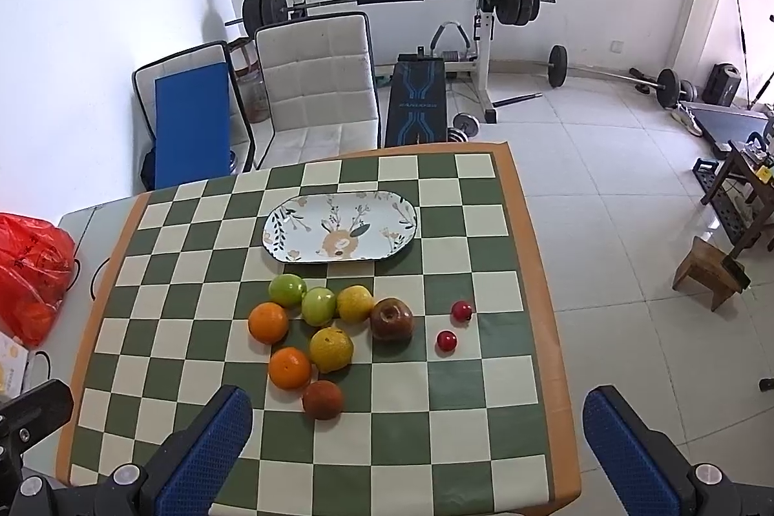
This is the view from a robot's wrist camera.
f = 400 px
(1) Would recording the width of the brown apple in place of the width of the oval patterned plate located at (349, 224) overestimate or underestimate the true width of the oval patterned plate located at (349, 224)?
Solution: underestimate
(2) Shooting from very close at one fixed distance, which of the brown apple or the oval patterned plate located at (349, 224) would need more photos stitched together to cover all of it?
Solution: the oval patterned plate
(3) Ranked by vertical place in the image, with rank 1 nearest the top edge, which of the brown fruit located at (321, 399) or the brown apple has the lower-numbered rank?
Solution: the brown apple
